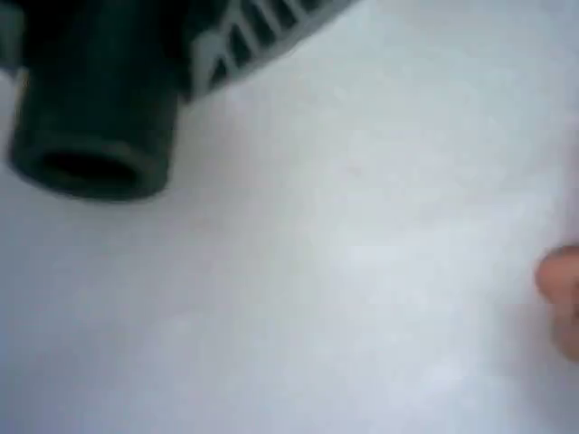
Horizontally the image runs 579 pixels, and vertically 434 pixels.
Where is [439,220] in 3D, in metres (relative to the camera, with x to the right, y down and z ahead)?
(0.058, 0.004, 0.155)

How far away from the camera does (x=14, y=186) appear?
5.22 inches

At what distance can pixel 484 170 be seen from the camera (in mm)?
152

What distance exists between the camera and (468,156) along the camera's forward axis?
0.150m

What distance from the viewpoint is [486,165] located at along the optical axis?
0.496ft

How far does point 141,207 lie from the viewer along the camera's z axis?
0.137 m

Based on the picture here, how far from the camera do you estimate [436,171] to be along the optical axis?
0.149 metres

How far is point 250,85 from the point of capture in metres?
0.133

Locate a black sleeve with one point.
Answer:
(90, 117)

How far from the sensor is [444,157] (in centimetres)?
14.9
